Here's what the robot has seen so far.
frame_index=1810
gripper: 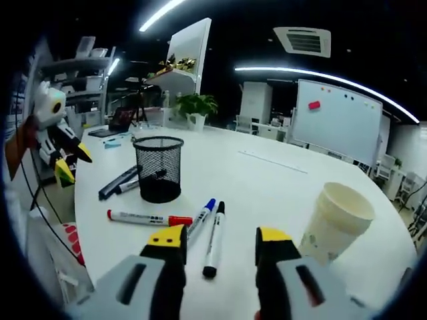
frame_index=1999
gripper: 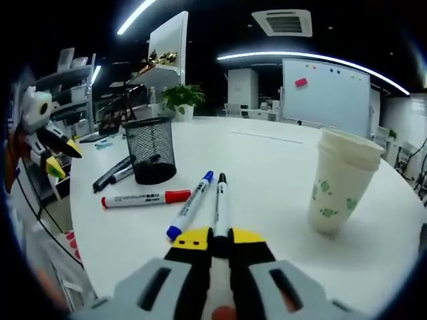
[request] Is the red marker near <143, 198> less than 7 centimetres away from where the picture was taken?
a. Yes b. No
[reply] b. No
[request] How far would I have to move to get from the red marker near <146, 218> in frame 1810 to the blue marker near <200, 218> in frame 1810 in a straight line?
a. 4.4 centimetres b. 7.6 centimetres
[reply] b. 7.6 centimetres
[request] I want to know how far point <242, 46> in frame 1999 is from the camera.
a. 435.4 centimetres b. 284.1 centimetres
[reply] b. 284.1 centimetres
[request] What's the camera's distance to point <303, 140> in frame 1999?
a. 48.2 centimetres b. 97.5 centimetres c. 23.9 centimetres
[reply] a. 48.2 centimetres
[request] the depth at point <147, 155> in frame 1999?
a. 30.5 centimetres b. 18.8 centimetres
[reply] b. 18.8 centimetres
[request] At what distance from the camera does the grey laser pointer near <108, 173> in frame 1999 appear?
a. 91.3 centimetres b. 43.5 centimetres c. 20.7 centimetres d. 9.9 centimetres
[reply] c. 20.7 centimetres
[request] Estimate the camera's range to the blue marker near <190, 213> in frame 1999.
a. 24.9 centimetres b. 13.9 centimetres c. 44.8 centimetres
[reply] b. 13.9 centimetres
